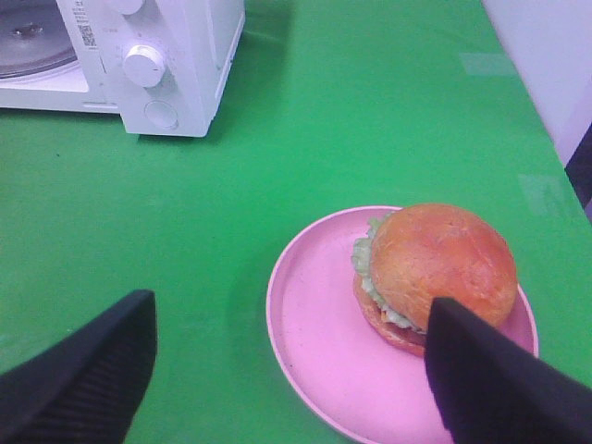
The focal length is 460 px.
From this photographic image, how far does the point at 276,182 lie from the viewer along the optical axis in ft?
1.577

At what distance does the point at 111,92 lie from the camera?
0.476 m

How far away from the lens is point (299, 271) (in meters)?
0.393

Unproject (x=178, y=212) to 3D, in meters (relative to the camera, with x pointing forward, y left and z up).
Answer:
(0.452, 0.115, -0.007)

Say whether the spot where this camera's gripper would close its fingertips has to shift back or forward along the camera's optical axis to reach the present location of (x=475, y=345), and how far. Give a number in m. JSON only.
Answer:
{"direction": "back", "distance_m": 0.024}

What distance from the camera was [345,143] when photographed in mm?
524

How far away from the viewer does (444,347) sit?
111 mm

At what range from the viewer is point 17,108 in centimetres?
56.1

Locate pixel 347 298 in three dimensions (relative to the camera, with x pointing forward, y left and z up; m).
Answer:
(0.383, -0.042, -0.077)

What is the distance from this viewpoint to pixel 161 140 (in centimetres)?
52.5

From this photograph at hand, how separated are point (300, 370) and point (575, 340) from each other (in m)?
0.221

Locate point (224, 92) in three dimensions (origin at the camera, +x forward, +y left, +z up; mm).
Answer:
(588, 92, 143)

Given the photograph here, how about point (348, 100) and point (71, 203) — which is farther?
point (348, 100)

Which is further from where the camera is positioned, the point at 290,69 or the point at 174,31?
the point at 290,69

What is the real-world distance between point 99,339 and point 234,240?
1.122 feet

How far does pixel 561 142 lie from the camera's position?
1.798 feet

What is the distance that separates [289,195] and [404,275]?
0.191 m

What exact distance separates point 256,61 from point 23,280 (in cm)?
39.8

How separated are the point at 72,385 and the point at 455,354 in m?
0.078

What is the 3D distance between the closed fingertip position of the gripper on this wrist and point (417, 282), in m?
0.195

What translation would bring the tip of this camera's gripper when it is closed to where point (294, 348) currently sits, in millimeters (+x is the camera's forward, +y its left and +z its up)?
(233, 2, -78)

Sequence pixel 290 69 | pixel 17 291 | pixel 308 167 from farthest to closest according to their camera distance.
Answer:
pixel 290 69 > pixel 308 167 > pixel 17 291

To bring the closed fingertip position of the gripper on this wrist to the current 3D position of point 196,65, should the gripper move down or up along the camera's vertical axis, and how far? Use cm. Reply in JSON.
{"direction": "up", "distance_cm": 16.8}

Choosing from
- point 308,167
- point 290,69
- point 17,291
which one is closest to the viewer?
point 17,291

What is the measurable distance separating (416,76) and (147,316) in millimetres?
580

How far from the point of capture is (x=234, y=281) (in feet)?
1.309

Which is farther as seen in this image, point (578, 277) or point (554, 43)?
point (554, 43)
